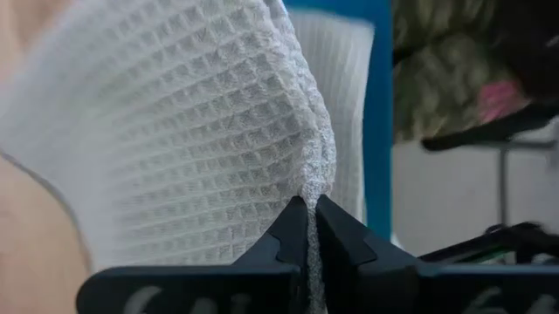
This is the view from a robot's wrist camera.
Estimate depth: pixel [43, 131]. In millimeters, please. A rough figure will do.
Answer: 181 millimeters
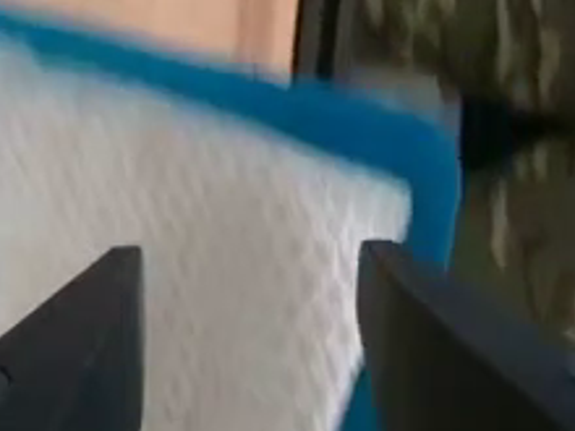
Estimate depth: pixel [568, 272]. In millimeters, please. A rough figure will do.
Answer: 608 millimeters
